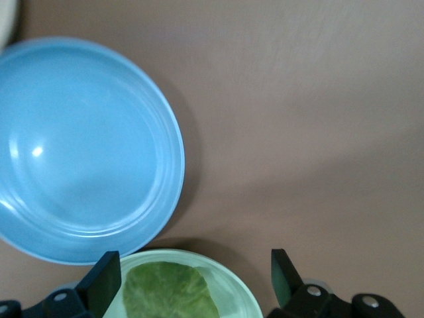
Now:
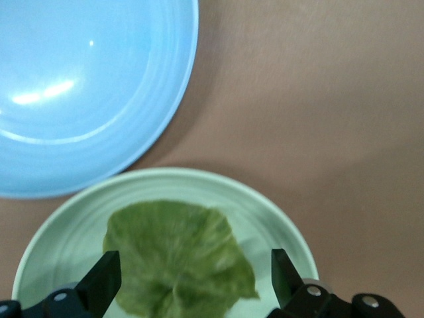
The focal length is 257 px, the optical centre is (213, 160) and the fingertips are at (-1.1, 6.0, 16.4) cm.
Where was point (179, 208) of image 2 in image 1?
[173, 268]
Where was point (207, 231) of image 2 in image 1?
[191, 284]
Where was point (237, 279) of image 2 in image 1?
out of view
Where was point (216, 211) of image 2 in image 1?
[198, 270]
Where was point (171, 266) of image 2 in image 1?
[167, 307]
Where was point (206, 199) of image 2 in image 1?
[191, 262]
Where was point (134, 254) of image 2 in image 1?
[143, 299]
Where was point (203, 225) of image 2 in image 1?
[189, 280]
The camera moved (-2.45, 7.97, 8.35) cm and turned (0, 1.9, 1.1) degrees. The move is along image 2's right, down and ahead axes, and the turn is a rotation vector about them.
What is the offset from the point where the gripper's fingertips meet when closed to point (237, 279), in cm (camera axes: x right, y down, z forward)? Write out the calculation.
Same point in image 1: out of view, so can't triangulate
Depth by eye: about 16.4 cm
Right of the camera = (x - centre x) * depth / focal length = (237 - 213) * 16.4 / 257 = 1.5 cm
Down from the camera = (y - centre y) * depth / focal length = (279 - 160) * 16.4 / 257 = 7.6 cm
From the fingertips = (right, down, depth) - fingertips = (1.5, 7.6, 16.4) - (-1.1, 6.0, 16.4) = (2.6, 1.6, 0.0) cm
If I closed now, would that point be between the fingertips? maybe
